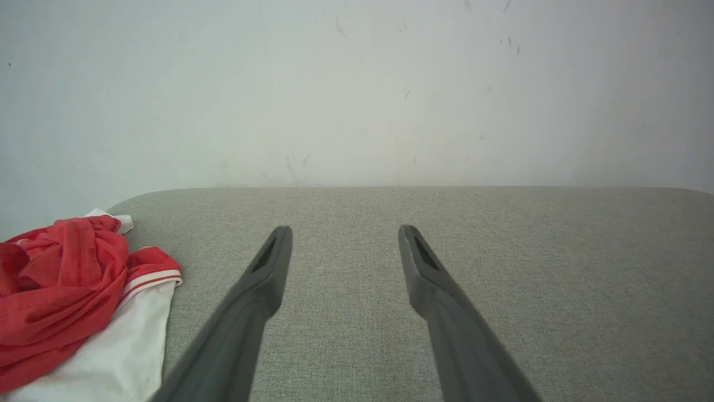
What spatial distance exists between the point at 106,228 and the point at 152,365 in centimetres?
18.2

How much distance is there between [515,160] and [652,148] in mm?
290

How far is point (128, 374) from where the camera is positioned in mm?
197

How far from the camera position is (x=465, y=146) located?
1.809 feet

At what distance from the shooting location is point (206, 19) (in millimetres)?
442

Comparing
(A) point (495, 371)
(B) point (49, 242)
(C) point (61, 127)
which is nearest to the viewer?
(A) point (495, 371)

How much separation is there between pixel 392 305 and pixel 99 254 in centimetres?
28.3

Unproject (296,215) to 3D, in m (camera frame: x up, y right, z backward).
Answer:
(-0.029, -0.079, -0.373)

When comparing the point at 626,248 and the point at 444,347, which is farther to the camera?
the point at 626,248

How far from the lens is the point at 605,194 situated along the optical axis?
0.43m

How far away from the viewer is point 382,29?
0.45m

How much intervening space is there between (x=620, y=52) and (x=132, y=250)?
0.80 m

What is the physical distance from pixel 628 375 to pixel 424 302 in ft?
0.79

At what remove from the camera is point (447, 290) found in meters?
0.07

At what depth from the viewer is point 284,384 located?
0.19m

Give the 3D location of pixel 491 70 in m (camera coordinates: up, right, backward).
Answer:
(0.216, 0.237, -0.474)

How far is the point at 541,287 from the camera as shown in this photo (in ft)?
0.85

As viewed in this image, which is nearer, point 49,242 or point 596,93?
point 49,242

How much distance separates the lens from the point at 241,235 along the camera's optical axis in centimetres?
33.6

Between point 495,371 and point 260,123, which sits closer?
point 495,371

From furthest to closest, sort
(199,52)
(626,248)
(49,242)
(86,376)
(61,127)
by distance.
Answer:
(61,127) > (199,52) > (626,248) > (49,242) > (86,376)

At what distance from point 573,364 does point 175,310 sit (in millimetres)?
332

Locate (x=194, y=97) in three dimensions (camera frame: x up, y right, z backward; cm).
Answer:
(18.0, -30.2, -51.2)
